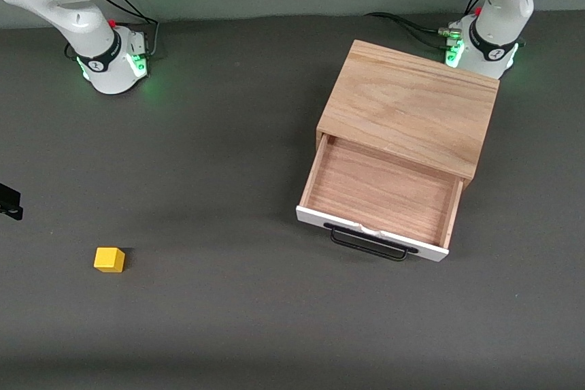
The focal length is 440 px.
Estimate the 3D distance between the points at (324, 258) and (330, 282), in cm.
6.0
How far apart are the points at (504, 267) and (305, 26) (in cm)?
86.2
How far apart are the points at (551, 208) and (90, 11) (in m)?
1.21
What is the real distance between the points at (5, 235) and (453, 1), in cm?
139.6
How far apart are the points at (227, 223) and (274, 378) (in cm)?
38.5
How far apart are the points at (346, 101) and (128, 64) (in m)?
0.64
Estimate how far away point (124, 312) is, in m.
1.04
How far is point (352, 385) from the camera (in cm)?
97.2
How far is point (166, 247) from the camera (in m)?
1.10
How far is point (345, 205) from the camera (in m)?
0.99
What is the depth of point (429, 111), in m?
0.96
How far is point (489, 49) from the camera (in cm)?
111.1
